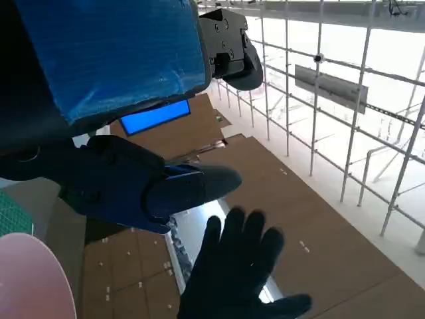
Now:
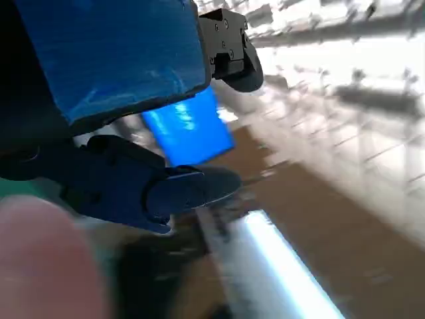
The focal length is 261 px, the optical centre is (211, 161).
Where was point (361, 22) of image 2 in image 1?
[329, 4]
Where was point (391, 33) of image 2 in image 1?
[354, 20]
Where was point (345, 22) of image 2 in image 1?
[315, 1]
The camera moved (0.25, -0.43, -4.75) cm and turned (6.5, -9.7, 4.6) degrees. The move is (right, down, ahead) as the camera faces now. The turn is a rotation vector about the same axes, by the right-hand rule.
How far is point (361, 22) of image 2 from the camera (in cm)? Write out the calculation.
Same point in image 1: (329, 4)
Lens distortion: small
With the camera's turn undone = (329, 4) rotated by (-6.5, 9.7, -4.6) degrees = (364, 19)
Parallax in x = 364 - 361 = 3 px, too small to triangulate
Estimated depth ~ 271.6 cm
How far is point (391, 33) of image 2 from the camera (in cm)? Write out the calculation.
Same point in image 1: (354, 20)
Lens distortion: small
With the camera's turn undone = (354, 20) rotated by (-6.5, 9.7, -4.6) degrees = (395, 30)
Parallax in x = 395 - 391 = 4 px, too small to triangulate
Estimated depth ~ 250.1 cm
